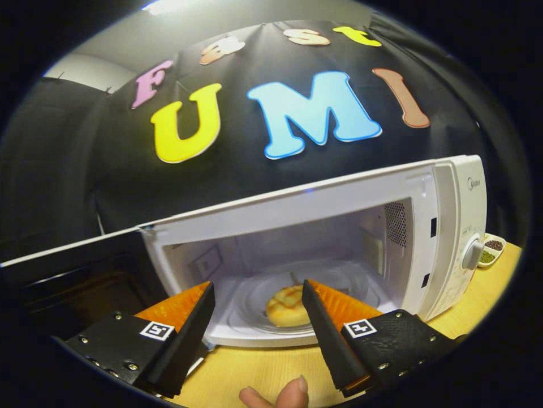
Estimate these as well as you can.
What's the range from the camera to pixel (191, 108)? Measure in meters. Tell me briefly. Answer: Relative to the camera, pixel (191, 108) sits at a depth of 0.518 meters.
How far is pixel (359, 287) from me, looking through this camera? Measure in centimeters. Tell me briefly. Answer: Pixel (359, 287) has a depth from the camera of 25.2 centimeters.
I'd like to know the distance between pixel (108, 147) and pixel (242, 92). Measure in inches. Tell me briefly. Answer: The actual distance between pixel (108, 147) and pixel (242, 92) is close to 26.1 inches.
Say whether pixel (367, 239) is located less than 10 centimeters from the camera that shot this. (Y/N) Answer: N
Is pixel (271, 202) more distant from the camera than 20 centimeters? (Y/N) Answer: N
